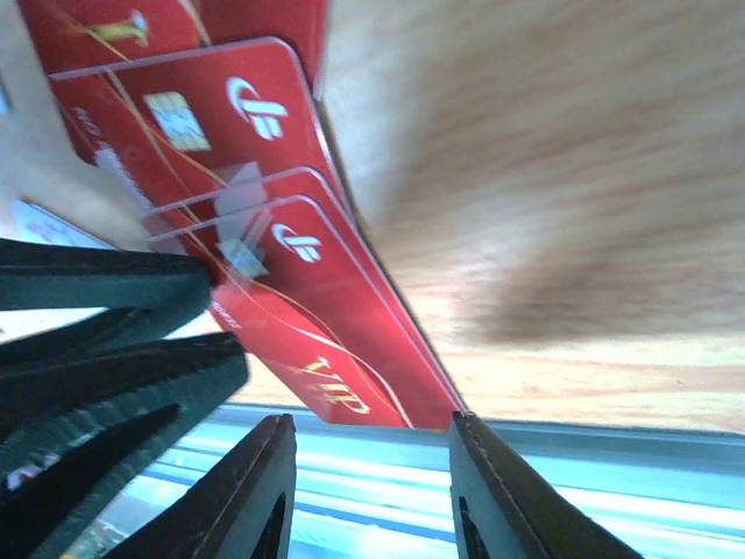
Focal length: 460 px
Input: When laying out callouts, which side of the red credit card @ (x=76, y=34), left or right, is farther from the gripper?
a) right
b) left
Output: b
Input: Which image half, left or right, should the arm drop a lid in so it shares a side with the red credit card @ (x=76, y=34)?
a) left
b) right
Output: a
